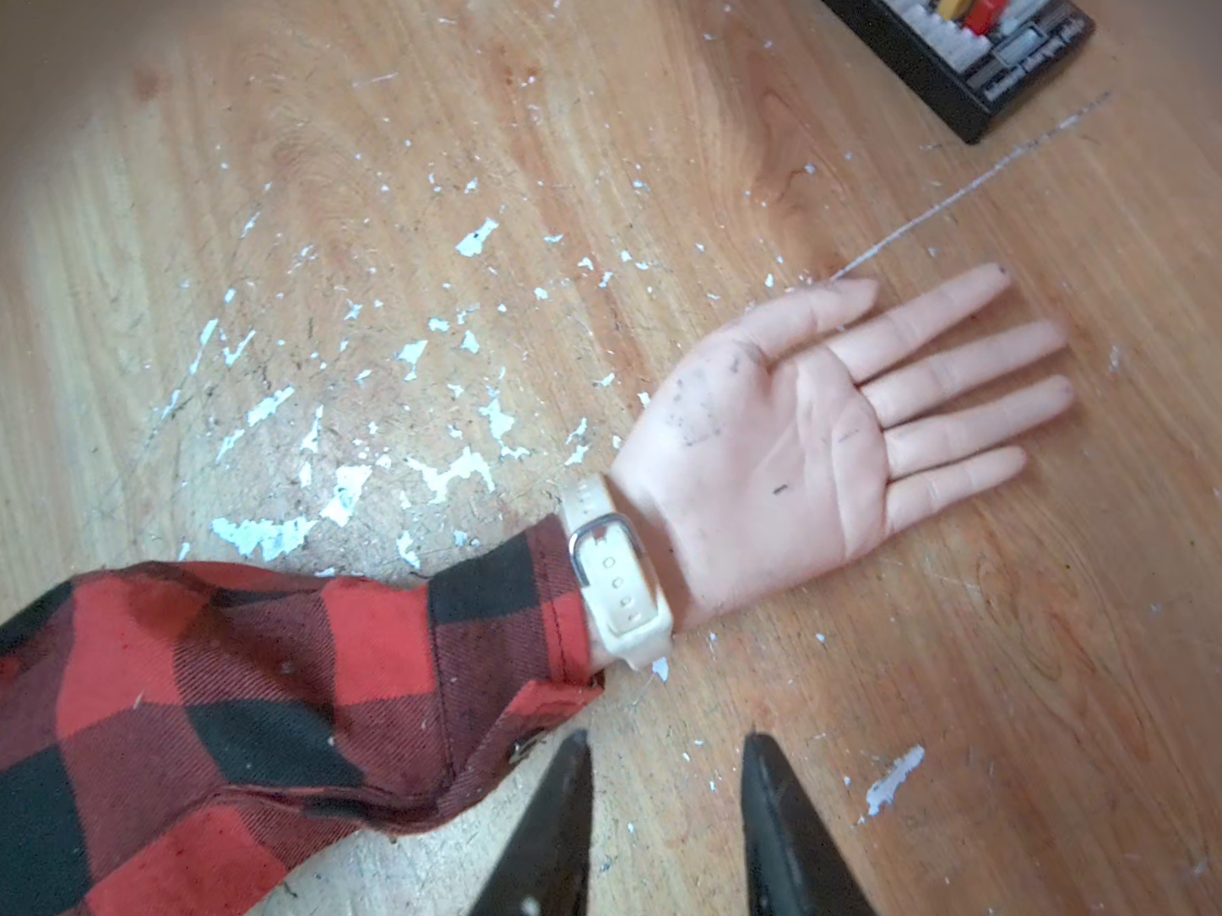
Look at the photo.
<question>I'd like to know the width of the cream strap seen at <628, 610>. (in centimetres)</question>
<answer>2.0 cm</answer>
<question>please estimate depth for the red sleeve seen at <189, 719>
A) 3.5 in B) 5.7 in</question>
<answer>B) 5.7 in</answer>
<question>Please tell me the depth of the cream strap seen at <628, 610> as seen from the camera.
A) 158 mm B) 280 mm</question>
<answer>A) 158 mm</answer>
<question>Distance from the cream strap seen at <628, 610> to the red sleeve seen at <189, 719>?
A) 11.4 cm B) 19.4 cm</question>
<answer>A) 11.4 cm</answer>
